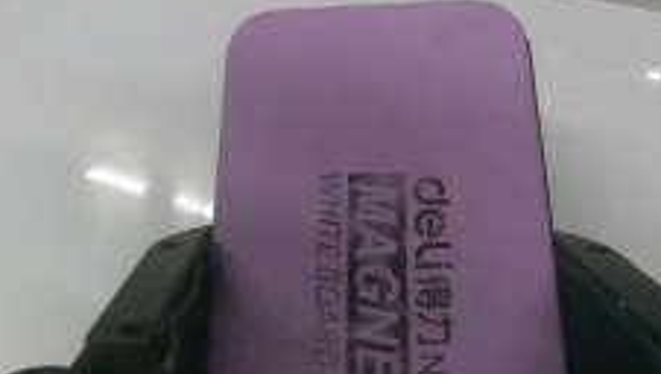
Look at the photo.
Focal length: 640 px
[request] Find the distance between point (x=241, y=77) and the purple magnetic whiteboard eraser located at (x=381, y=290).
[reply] 4 centimetres
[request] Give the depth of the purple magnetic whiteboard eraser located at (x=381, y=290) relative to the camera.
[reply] 8 centimetres
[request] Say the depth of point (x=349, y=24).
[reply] 10 centimetres
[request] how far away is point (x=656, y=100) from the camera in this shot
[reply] 16 centimetres
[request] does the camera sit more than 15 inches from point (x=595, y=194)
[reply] nope
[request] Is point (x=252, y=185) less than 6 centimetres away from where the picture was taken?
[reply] nope
